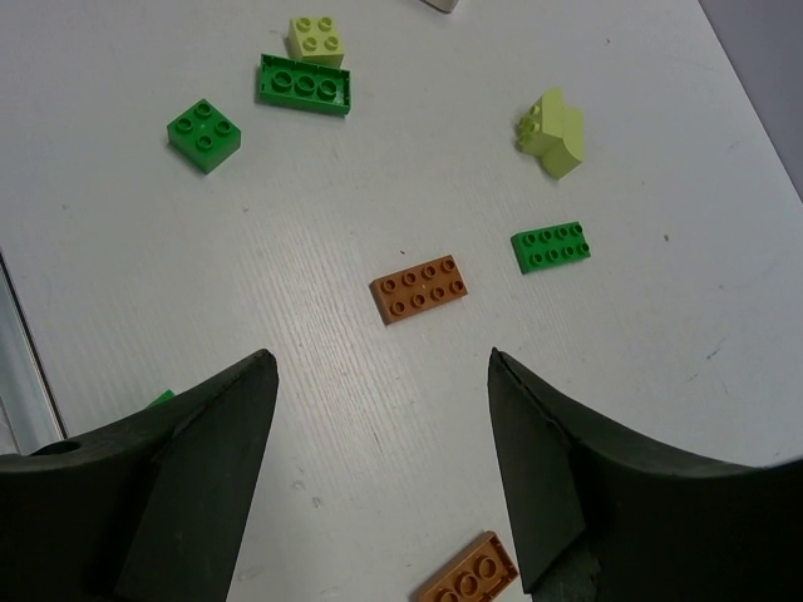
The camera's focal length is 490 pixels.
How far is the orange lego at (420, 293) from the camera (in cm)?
33.8
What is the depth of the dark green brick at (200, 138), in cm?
30.9
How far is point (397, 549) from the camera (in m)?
0.305
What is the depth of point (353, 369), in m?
0.322
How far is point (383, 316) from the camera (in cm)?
33.4
